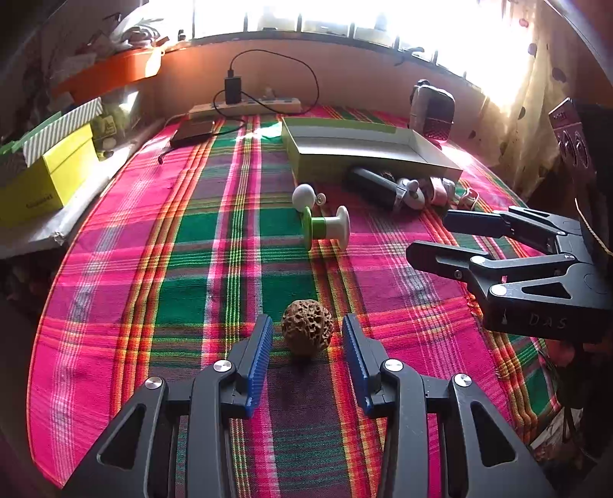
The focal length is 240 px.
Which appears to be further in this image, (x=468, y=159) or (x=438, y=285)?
(x=468, y=159)

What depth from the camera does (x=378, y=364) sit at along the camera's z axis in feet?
0.26

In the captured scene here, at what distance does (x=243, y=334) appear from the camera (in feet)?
0.44

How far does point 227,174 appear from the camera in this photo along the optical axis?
0.26m

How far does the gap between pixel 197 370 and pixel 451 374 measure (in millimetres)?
160

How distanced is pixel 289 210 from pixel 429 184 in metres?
0.18

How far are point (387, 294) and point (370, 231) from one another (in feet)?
0.22

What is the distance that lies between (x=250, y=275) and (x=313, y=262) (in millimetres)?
48

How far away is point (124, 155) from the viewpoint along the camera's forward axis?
0.32 meters

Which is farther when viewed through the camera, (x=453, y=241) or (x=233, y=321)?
(x=453, y=241)

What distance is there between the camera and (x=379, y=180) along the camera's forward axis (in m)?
0.22

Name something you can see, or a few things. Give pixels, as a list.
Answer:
- curtain (517,77)
- window (345,15)

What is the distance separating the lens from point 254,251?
0.18 metres

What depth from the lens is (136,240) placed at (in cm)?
17.6

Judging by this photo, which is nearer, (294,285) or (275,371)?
(275,371)

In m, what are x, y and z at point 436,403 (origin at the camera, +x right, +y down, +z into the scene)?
(0.045, 0.049, 0.061)

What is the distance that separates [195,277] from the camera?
6.17 inches

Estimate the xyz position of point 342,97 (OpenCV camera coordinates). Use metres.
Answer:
(0.102, -0.457, 0.543)
